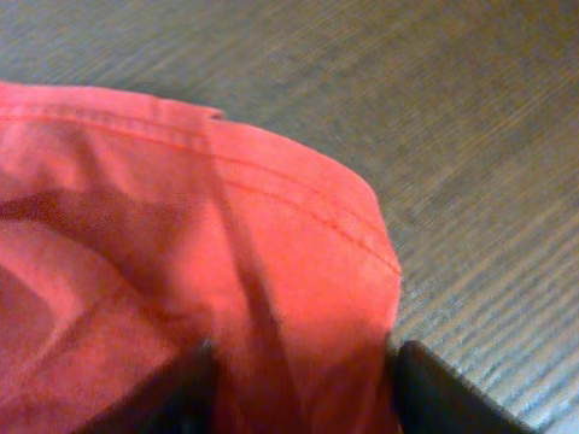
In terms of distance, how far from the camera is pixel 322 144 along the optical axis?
12.6cm

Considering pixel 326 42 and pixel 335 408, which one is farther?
pixel 326 42

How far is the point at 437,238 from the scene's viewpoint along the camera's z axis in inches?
4.36

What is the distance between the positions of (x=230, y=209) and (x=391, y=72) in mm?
72

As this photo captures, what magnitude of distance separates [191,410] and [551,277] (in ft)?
0.32

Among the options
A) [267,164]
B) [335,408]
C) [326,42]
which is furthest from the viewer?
[326,42]

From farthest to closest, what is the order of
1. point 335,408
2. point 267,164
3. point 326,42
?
1. point 326,42
2. point 267,164
3. point 335,408

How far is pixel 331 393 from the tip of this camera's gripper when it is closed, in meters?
0.01

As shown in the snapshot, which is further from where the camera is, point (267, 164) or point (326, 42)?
point (326, 42)

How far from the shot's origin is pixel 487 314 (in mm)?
102

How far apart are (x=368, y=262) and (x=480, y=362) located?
0.04 metres

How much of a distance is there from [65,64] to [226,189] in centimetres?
9.2

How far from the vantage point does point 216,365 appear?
10.2 cm

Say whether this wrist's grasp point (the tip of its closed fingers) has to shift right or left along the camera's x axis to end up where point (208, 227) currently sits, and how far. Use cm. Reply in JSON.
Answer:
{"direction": "left", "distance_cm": 2.7}

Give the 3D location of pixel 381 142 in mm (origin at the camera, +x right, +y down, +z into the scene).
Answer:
(29, -24, 123)

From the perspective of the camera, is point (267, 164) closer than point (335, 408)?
No

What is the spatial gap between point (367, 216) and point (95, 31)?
0.13m

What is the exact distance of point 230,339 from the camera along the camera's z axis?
105 mm

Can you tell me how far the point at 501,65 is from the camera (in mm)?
127

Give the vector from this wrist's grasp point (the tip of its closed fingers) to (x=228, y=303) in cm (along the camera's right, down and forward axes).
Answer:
(-2.0, -1.1, 1.3)

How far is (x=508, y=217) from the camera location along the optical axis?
110 millimetres

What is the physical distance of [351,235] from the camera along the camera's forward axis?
110mm

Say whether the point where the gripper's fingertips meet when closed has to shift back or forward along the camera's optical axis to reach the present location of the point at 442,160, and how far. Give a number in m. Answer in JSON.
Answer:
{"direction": "forward", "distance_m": 0.024}

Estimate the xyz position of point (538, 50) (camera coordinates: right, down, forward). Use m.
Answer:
(0.083, -0.056, 0.127)

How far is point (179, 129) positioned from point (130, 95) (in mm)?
24

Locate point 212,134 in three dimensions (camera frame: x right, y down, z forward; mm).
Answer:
(-24, -26, 126)

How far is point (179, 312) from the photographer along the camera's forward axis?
4.29 inches
